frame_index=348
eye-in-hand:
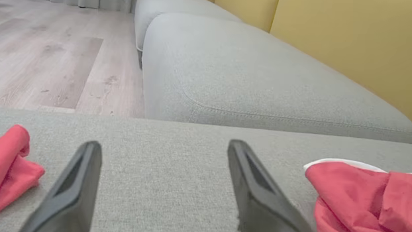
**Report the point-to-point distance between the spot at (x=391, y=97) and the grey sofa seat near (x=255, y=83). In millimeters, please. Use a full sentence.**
Between the spot at (x=391, y=97) and the grey sofa seat near (x=255, y=83), the distance is 428 millimetres.

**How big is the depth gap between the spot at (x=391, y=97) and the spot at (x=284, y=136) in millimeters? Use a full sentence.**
Measured from the camera, the spot at (x=391, y=97) sits behind the spot at (x=284, y=136) by 458 millimetres.

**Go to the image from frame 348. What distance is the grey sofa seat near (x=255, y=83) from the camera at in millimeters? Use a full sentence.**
Measured from the camera, the grey sofa seat near (x=255, y=83) is 714 millimetres away.

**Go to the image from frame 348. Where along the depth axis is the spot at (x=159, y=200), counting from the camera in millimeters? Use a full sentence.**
In camera coordinates, the spot at (x=159, y=200) has a depth of 264 millimetres.

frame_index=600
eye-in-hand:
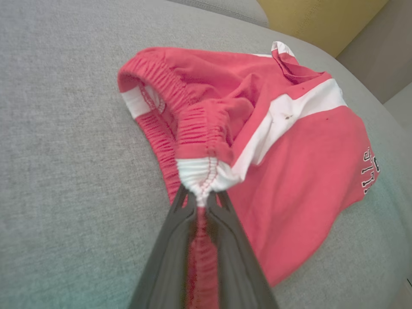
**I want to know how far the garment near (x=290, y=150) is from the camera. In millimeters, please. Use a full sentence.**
The estimated depth of the garment near (x=290, y=150) from the camera is 159 millimetres.

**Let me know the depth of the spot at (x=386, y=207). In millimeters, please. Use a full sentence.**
Along the camera's viewing axis, the spot at (x=386, y=207) is 248 millimetres out.

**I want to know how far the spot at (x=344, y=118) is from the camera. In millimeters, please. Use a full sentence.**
In this image, the depth of the spot at (x=344, y=118) is roughly 198 millimetres.

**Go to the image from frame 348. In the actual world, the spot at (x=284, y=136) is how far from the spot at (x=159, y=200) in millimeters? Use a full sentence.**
The direct distance between the spot at (x=284, y=136) and the spot at (x=159, y=200) works out to 240 millimetres.

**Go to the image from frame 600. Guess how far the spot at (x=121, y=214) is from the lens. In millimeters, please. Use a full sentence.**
The estimated depth of the spot at (x=121, y=214) from the camera is 111 millimetres.

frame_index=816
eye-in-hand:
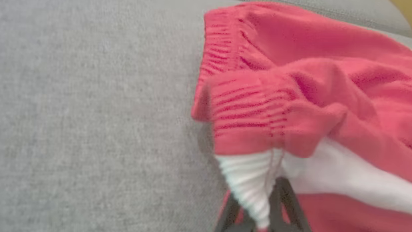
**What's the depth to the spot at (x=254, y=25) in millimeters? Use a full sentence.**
The spot at (x=254, y=25) appears at a camera distance of 188 millimetres.

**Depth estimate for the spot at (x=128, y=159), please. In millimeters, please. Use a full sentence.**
The z-distance from the camera to the spot at (x=128, y=159) is 139 millimetres.

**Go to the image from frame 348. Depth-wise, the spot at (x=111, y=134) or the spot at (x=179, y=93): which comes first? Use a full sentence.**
Out of the spot at (x=111, y=134) and the spot at (x=179, y=93), closest to the camera is the spot at (x=111, y=134).

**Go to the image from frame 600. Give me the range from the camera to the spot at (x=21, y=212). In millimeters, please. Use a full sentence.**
The distance from the camera to the spot at (x=21, y=212) is 92 millimetres.

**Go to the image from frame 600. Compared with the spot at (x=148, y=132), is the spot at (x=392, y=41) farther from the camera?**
yes

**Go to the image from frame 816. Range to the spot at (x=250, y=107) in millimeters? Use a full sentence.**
In camera coordinates, the spot at (x=250, y=107) has a depth of 96 millimetres.

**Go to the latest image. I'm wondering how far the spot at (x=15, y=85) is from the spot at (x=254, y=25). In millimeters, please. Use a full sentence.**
The distance separating the spot at (x=254, y=25) and the spot at (x=15, y=85) is roughly 121 millimetres.

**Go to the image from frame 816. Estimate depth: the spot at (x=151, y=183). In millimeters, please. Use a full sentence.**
Looking through the camera, the spot at (x=151, y=183) is about 132 millimetres away.

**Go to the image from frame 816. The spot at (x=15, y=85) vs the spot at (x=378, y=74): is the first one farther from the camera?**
no

